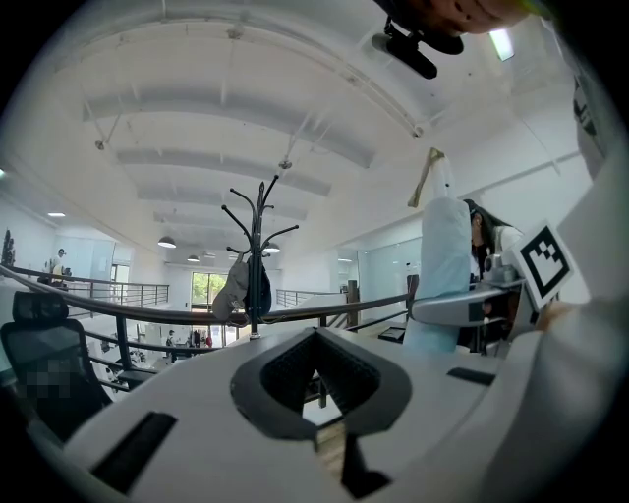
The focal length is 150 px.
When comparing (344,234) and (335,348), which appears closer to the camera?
(335,348)

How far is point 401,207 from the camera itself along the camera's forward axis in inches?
84.75

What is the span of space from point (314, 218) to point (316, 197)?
63.4 centimetres

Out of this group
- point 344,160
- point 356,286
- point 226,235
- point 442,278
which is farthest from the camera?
point 226,235

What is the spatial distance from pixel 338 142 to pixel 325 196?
166.7 cm

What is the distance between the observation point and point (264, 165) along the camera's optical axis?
3009 millimetres

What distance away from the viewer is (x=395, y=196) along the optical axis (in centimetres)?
224.3

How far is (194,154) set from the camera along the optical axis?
234.1cm

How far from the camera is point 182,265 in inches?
190.54

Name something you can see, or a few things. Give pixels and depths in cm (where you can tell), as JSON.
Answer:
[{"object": "black handrail", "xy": [147, 317]}, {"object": "grey bag", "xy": [233, 292], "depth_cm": 55.9}, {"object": "black coat stand", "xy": [258, 246], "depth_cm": 67.7}]

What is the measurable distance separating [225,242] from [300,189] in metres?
4.216

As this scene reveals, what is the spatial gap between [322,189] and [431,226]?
13.257ft

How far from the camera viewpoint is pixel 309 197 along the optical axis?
13.667ft

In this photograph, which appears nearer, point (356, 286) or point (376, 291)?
point (356, 286)

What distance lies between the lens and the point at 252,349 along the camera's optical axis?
0.229 ft

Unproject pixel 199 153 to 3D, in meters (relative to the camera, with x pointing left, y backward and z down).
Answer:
(2.472, -2.351, -2.132)

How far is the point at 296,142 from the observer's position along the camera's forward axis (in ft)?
7.736

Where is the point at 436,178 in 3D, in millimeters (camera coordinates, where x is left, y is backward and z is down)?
(-167, -156, -102)
